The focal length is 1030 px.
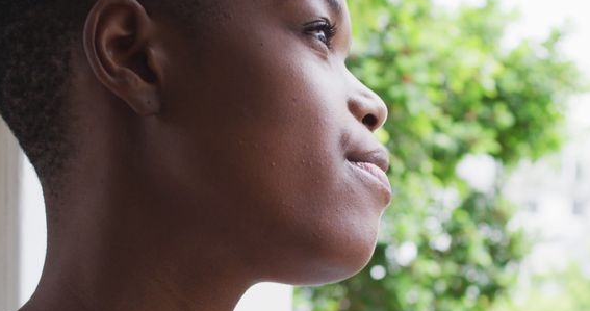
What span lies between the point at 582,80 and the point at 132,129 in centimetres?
292

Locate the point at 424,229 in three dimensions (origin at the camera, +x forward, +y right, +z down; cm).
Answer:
(310, 39, 22)

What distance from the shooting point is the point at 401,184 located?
114 inches

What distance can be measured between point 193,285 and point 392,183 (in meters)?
2.10

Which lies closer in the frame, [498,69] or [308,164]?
[308,164]

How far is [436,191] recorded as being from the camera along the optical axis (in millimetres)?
3123

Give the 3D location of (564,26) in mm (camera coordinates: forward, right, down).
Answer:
(3482, 923, -442)

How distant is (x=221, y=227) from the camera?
75cm

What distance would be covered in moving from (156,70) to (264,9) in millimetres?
93

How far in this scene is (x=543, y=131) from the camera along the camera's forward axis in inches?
135

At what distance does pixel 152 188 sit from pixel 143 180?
1cm

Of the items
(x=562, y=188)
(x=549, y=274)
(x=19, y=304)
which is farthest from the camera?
(x=562, y=188)

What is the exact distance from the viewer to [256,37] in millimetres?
754

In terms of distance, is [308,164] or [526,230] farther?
[526,230]

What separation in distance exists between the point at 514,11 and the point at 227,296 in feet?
9.22

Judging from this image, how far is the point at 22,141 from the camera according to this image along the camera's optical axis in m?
0.87

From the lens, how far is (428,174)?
2.92 metres

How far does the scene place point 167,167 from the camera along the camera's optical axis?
0.77 metres

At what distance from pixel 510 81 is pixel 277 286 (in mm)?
2175

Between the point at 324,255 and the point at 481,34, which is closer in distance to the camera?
the point at 324,255

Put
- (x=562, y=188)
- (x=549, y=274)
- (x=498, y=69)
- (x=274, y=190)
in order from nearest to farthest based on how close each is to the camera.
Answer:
(x=274, y=190) < (x=498, y=69) < (x=549, y=274) < (x=562, y=188)

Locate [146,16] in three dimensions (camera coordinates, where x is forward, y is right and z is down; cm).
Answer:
(78, -11, -10)

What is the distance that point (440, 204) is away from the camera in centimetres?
318
